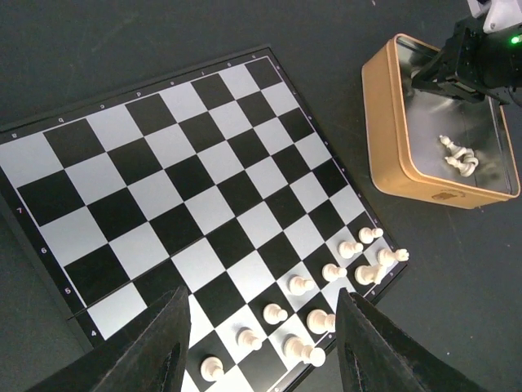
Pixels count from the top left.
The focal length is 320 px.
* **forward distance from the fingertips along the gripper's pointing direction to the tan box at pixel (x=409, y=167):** 23.4 cm
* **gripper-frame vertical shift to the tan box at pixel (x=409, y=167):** 3.9 cm down
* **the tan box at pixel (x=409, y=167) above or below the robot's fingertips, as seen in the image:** above
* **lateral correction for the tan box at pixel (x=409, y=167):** right
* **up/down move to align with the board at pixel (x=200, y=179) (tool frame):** 3.1 cm down
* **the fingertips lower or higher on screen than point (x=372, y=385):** higher
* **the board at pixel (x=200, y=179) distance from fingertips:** 18.8 cm
